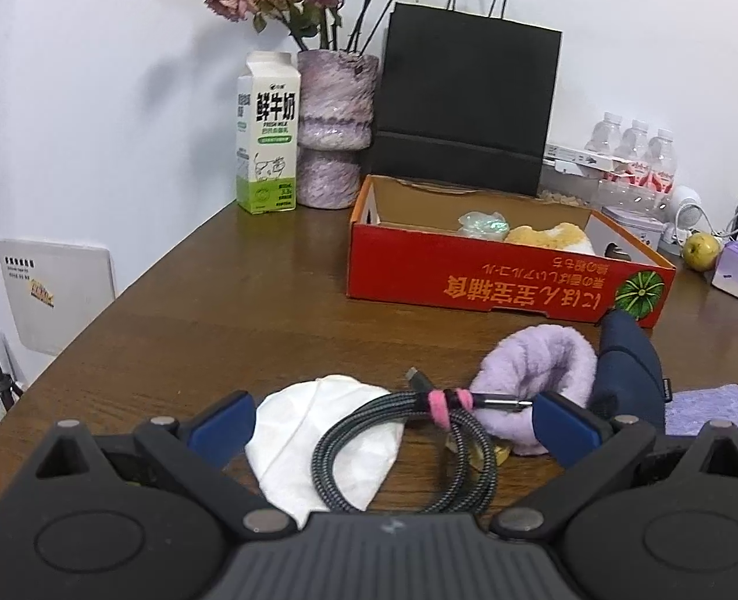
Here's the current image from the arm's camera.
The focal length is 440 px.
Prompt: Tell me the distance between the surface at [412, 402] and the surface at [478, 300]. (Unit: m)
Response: 0.18

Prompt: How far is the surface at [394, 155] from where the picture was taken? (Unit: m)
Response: 0.61

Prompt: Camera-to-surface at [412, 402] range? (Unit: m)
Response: 0.23

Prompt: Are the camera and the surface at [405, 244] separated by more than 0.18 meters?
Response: yes

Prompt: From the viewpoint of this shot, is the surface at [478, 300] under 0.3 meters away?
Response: no

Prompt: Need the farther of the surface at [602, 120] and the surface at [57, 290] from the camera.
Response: surface at [57, 290]

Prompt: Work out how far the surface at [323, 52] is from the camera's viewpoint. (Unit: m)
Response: 0.54

